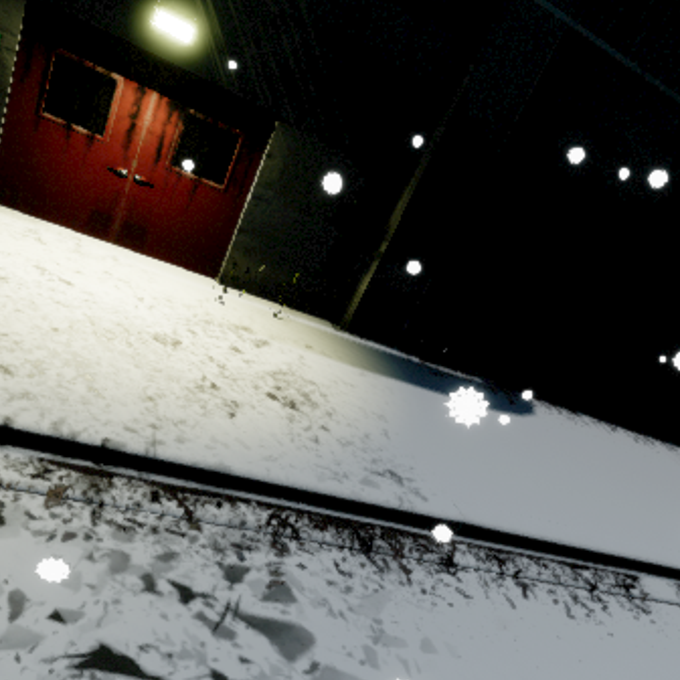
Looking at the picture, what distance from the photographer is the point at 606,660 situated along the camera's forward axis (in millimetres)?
5620

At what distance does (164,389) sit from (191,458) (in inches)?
44.3

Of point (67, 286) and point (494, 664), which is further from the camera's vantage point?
point (67, 286)

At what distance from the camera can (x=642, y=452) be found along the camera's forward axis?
11.7m

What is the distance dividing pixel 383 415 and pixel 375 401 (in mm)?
333

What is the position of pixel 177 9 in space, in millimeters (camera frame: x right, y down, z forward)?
(-1863, -3658, 8069)

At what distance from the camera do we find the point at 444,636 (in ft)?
16.2

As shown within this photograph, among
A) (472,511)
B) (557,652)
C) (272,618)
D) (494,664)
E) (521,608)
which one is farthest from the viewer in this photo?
(472,511)

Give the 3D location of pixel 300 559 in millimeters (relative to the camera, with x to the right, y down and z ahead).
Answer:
(-322, 1810, 5043)

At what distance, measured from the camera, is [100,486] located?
4.68 m

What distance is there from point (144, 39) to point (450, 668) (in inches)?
296

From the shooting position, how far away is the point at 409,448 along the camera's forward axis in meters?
7.31

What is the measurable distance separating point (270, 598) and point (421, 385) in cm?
544

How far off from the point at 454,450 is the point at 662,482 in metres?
4.94

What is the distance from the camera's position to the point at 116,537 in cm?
439

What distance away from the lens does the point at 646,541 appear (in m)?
7.96

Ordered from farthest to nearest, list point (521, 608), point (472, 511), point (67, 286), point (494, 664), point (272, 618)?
point (67, 286) > point (472, 511) > point (521, 608) > point (494, 664) > point (272, 618)

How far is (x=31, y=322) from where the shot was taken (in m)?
6.09

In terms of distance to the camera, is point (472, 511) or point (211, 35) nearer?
point (472, 511)

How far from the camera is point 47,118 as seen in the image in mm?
8230

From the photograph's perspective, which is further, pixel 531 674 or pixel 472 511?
pixel 472 511

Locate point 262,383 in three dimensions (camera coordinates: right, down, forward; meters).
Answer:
(-0.86, 0.53, 7.11)

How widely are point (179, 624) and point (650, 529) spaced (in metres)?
6.92
